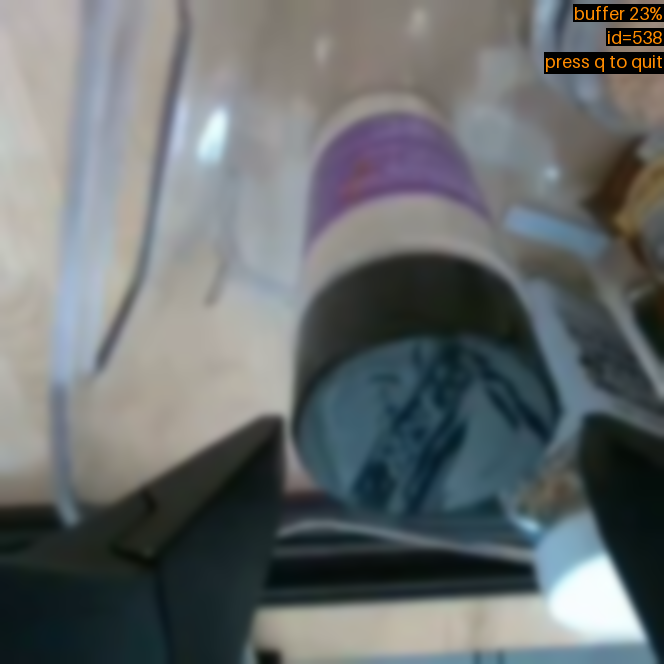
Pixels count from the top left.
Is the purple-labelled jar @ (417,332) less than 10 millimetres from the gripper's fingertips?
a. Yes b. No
b
